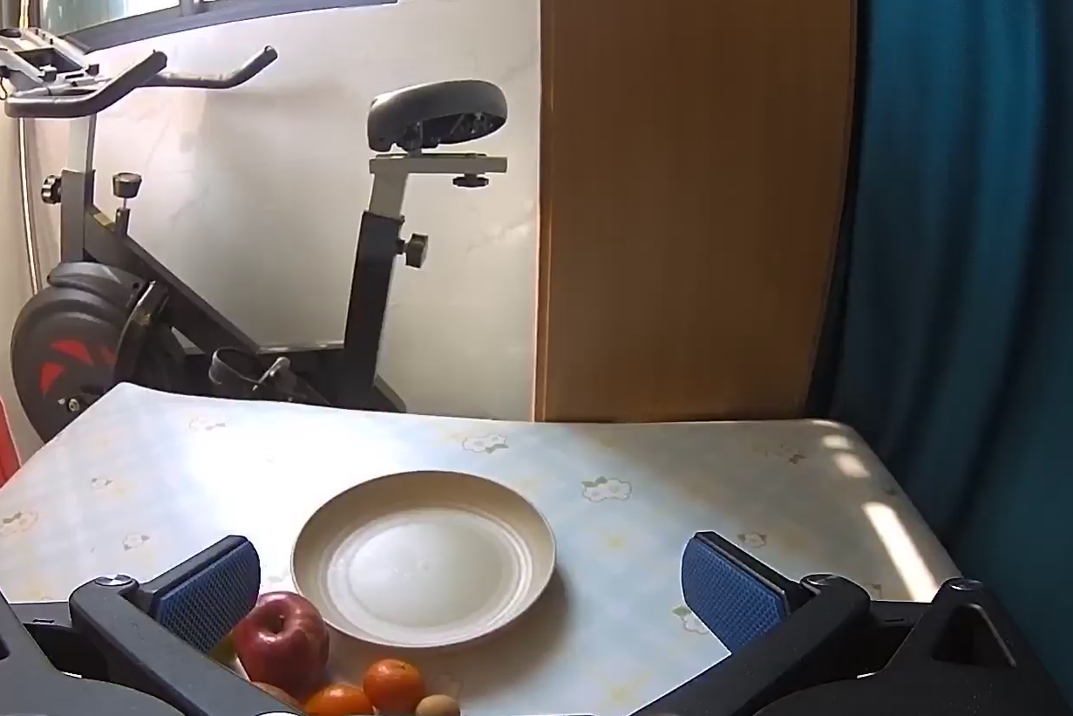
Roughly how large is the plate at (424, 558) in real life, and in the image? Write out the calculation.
True size ≈ 19.5 cm
Edges: (291, 564), (555, 554)
Size in pixels = sqrt((555 - 291)^2 + (564 - 554)^2) = 264 px
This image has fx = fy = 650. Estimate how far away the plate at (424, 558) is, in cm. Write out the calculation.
Depth = focal length * true size / size in pixels = 650 * 19.5 / 264 = 48.0 cm
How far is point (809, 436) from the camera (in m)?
0.63
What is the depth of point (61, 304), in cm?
105.0
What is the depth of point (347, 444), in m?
0.65
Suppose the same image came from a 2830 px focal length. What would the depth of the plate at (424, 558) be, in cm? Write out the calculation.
Depth = focal length * true size / size in pixels = 2830 * 19.5 / 264 = 209.0 cm
